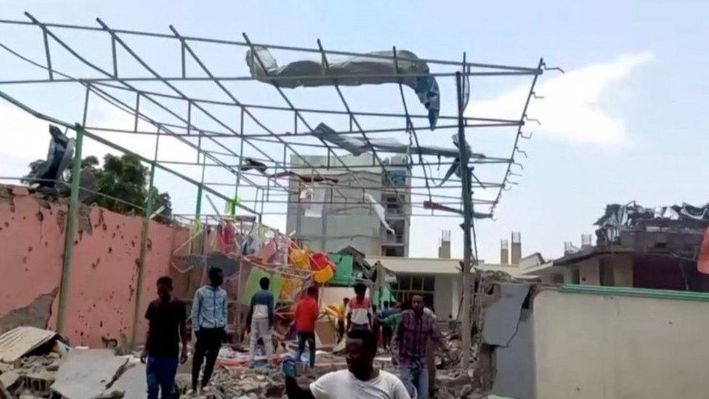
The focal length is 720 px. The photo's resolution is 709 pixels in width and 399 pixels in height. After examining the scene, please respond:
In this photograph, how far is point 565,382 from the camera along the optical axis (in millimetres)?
9945

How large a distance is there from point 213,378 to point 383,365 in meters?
4.50

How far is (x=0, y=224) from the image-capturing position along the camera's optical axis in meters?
10.1

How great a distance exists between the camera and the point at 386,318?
13789mm

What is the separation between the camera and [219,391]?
340 inches

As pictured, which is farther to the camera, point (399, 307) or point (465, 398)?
point (399, 307)

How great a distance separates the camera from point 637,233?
19.6 meters

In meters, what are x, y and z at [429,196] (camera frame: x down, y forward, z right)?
(-0.07, 16.34, 1.71)

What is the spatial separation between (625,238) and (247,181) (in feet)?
34.5

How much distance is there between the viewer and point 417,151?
1248 centimetres

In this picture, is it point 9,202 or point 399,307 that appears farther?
point 399,307

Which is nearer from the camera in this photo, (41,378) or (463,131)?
(41,378)

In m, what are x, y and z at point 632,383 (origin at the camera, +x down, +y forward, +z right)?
(2.52, 9.86, 3.80)

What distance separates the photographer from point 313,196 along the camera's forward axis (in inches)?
735

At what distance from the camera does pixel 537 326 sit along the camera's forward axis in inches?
397

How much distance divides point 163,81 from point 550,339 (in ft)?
20.5

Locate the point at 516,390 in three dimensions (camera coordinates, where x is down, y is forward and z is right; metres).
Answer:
(2.64, 9.97, 2.24)

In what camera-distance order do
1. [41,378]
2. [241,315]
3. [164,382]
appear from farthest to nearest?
[241,315], [41,378], [164,382]

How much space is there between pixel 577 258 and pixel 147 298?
13501 millimetres

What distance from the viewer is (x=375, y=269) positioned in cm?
2372

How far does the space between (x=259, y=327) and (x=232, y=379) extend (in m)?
1.66

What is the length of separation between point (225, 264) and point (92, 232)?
3.67 metres

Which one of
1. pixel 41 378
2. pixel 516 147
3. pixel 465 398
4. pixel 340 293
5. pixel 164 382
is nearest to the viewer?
pixel 164 382
